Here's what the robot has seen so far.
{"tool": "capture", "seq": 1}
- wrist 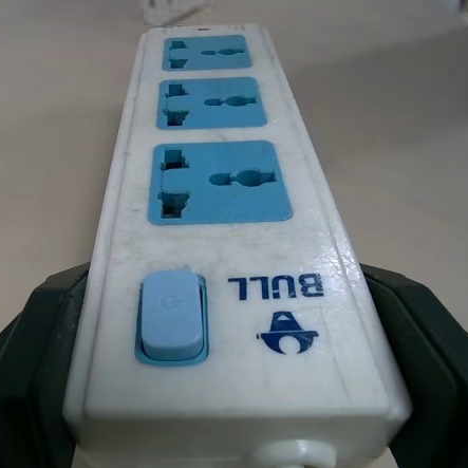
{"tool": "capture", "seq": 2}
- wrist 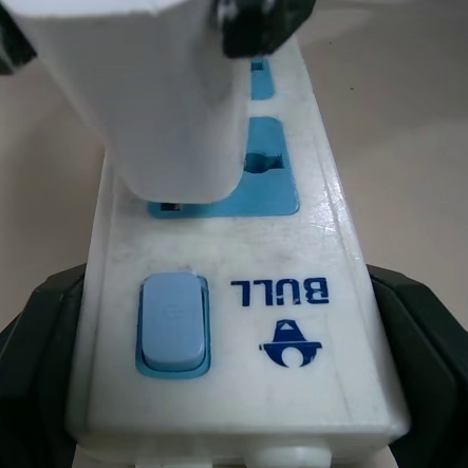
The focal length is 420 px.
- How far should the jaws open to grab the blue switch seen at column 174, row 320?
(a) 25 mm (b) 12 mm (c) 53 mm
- (b) 12 mm
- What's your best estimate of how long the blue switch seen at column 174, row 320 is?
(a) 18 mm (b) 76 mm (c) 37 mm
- (a) 18 mm
